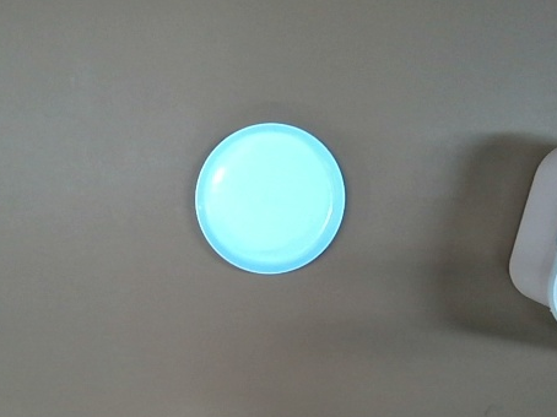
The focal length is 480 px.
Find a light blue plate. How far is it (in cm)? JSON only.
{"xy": [269, 184], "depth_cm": 60.2}
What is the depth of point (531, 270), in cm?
54.2
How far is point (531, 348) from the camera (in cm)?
62.4
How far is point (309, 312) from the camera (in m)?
0.63
